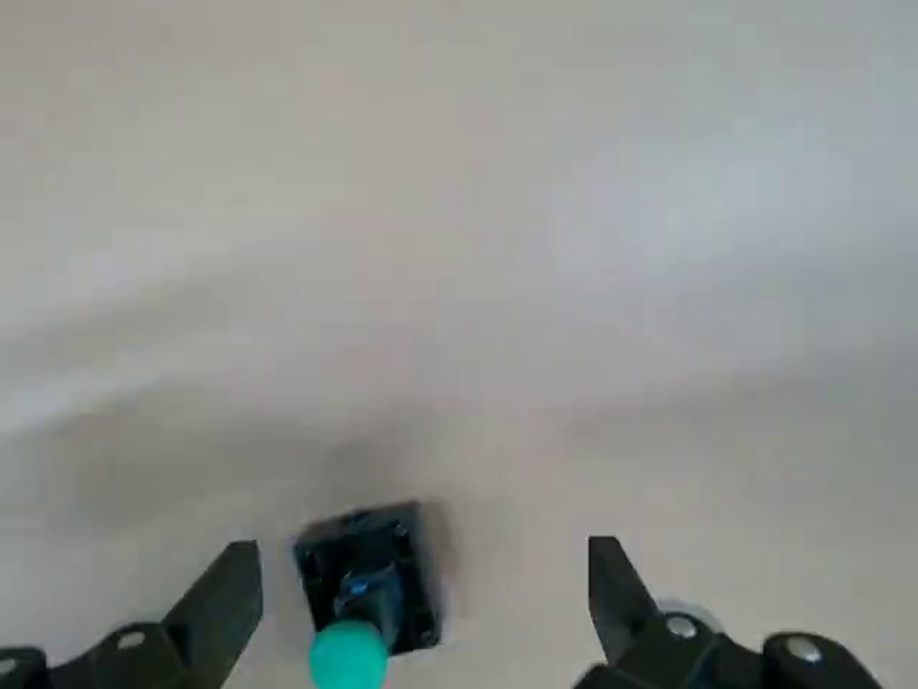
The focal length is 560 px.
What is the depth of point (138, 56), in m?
0.347
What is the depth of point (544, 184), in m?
0.333
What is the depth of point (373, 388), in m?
0.345
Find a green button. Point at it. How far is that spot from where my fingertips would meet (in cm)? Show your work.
Where the fingertips would meet: pixel (430, 541), depth: about 15.6 cm
Green button: pixel (347, 658), depth: about 27.5 cm
Ahead = object depth - fingertip depth = 27.5 - 15.6 = 11.9 cm
Right of the fingertips: about -4.8 cm
Down from the fingertips: about 10.0 cm
Straight-line distance = sqrt(ahead^2 + right^2 + down^2) = sqrt(11.9^2 + (-4.8)^2 + 10.0^2) = 16.3 cm
